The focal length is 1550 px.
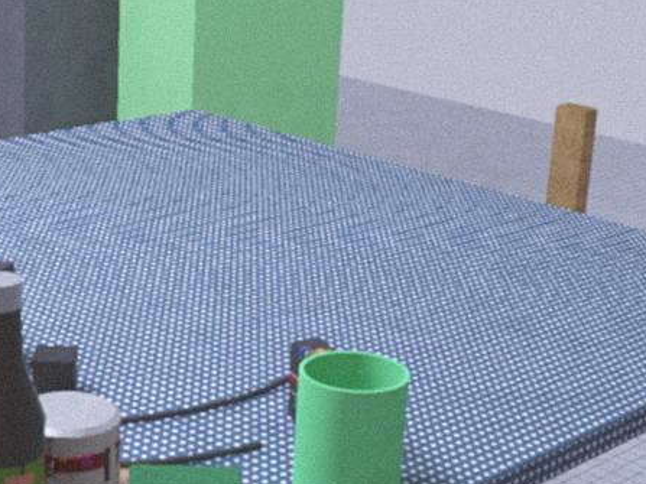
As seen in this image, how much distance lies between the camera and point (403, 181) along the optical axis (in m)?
2.169

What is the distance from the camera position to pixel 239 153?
2264 millimetres

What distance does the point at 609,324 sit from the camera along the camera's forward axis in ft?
5.407

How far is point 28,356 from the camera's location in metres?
1.459

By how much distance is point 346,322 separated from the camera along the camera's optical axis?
160.2 cm

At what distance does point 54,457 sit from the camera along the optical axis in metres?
1.044

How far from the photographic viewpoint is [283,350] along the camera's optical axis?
1.516m

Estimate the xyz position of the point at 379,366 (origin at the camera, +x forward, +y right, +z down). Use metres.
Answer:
(1.236, 0.045, 0.099)

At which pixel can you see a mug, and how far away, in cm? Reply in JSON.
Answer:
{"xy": [350, 432], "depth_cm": 117.0}

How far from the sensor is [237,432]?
1322mm
